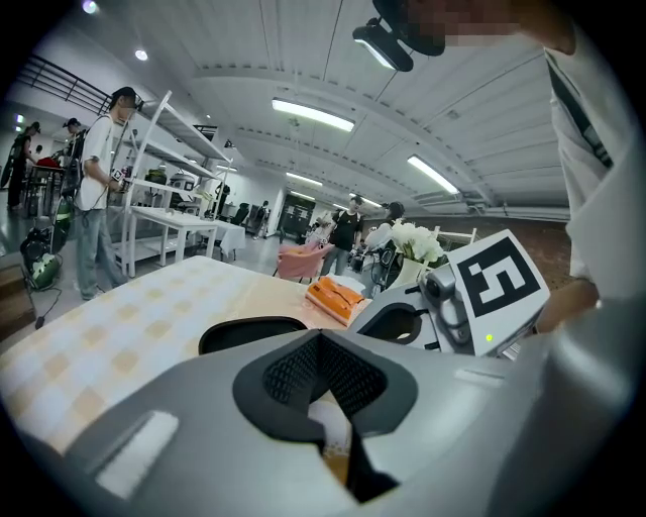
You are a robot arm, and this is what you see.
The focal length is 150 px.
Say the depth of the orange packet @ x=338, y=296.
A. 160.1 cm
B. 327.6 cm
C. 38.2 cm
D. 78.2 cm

C

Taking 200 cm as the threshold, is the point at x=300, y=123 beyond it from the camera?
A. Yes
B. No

A

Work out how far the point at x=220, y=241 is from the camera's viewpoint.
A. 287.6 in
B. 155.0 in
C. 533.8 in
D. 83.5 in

D

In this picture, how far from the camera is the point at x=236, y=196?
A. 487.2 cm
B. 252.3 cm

A

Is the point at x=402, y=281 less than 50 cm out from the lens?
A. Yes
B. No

A

